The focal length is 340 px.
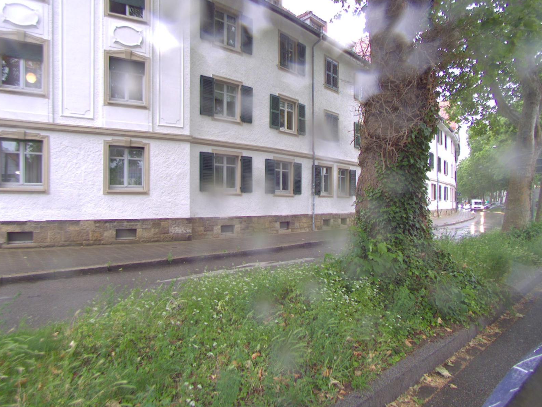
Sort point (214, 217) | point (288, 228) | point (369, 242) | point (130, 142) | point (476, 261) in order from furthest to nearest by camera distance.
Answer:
point (288, 228)
point (214, 217)
point (130, 142)
point (476, 261)
point (369, 242)

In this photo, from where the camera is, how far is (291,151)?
16.5 meters

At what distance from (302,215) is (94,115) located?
1031 centimetres

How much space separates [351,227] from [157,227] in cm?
872

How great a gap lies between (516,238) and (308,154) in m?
10.3

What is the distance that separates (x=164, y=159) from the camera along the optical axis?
12.2 metres

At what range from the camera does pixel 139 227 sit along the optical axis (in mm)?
11761

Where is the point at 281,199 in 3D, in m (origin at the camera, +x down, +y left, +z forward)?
(-0.17, -0.47, 16.18)

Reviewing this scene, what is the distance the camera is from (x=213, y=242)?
39.5 ft

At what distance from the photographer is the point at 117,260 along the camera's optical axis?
855 centimetres

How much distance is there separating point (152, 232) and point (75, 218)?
2.53 m

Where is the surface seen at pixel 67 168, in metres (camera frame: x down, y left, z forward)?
(-1.11, 6.72, 10.81)

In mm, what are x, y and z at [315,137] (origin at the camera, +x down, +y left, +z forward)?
(-3369, -2321, 18050)

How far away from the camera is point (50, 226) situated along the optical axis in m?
10.5

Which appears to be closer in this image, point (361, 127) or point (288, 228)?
point (361, 127)

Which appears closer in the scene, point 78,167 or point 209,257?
point 209,257

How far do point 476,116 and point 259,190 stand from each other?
1263cm

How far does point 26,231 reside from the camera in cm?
1037

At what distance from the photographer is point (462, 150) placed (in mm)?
58601

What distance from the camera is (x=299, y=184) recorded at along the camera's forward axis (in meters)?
17.0

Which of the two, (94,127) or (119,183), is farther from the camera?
(119,183)

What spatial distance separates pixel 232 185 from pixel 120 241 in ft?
16.9

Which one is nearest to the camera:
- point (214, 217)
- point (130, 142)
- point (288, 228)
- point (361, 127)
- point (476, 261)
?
point (361, 127)
